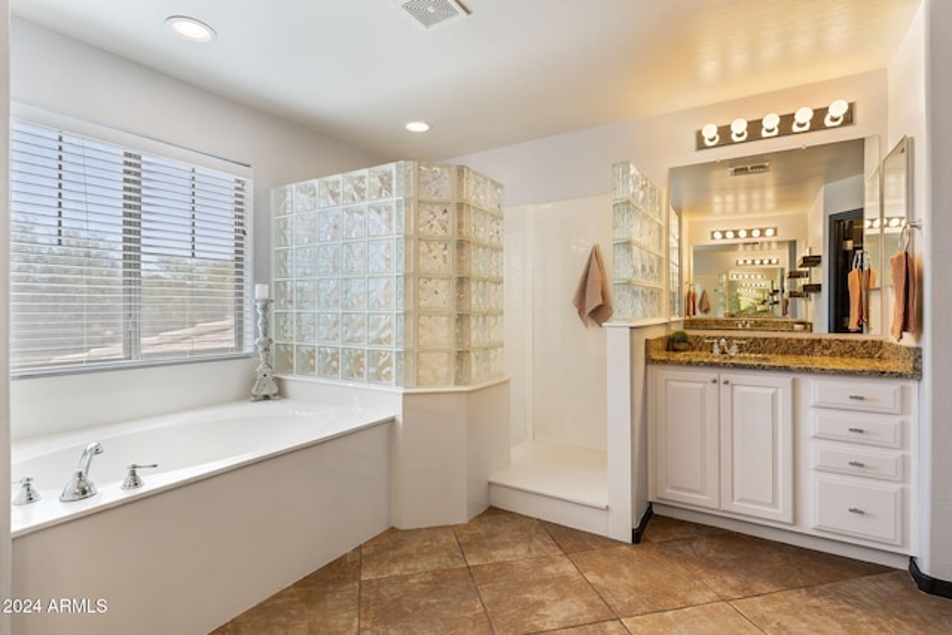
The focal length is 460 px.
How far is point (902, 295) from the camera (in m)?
1.987
